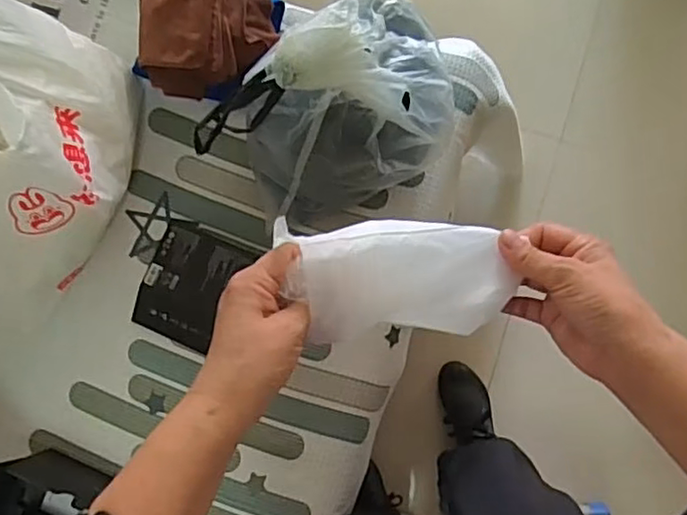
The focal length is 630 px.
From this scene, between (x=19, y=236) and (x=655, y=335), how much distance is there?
0.687m

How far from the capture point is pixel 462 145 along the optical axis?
3.009 ft

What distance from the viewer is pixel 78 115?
745 millimetres

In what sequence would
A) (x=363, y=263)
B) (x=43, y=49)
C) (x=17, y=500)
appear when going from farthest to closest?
(x=17, y=500)
(x=43, y=49)
(x=363, y=263)

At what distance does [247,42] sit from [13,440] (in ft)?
2.117

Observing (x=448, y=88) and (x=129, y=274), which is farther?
(x=129, y=274)

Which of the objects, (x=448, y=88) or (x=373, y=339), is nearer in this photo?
(x=448, y=88)

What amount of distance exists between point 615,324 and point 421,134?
1.482 feet

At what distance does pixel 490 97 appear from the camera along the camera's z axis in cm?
92.6

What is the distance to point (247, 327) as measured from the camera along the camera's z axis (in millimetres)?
359

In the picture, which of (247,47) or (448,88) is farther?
(247,47)

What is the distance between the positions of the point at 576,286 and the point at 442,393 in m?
0.891

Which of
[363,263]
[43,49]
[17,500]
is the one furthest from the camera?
[17,500]

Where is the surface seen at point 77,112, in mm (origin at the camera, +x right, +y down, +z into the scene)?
(-314, -171, 742)

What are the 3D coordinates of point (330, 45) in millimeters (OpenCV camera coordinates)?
(-14, -220, 651)

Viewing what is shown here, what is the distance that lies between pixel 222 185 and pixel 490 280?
0.553 meters

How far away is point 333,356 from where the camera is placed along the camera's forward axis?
85.1 cm

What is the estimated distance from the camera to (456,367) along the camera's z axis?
4.088ft

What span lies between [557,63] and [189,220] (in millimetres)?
854

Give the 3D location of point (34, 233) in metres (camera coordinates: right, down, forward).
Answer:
(-0.367, -0.029, 0.750)

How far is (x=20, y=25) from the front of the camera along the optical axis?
673 millimetres

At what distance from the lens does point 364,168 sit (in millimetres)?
782

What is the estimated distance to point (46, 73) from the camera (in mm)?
703
